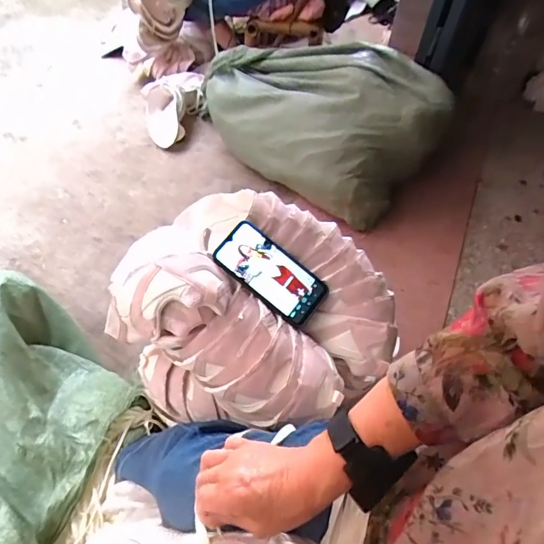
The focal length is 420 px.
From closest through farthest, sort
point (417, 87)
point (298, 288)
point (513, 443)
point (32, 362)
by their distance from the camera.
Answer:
point (513, 443) → point (298, 288) → point (32, 362) → point (417, 87)

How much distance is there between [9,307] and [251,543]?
0.666 metres

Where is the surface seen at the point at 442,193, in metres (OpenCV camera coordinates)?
(0.540, -0.247, 1.334)

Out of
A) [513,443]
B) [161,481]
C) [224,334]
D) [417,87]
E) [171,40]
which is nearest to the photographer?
[513,443]

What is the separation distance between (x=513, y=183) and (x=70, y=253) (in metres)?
1.420

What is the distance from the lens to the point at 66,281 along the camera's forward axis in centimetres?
115.2

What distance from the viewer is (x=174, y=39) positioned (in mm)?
1642

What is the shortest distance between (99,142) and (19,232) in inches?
18.66

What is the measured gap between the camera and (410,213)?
1301mm

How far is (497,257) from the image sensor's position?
122.3 centimetres

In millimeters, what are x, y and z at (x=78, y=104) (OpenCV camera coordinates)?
(-784, -679, 1704)

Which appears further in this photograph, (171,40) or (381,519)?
(171,40)

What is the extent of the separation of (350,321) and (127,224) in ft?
2.946

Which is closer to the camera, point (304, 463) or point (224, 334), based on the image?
point (304, 463)

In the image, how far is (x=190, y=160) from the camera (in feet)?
4.896

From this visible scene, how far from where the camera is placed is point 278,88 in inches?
48.54

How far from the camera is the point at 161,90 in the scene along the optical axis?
5.029ft

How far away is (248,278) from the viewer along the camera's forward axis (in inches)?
23.81

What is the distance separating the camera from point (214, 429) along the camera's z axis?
1.659ft

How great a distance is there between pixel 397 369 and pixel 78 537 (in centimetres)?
65.2

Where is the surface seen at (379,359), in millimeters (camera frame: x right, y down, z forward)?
(158, 128, 615)

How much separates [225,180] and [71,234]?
51.0 centimetres

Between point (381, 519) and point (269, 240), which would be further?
point (269, 240)
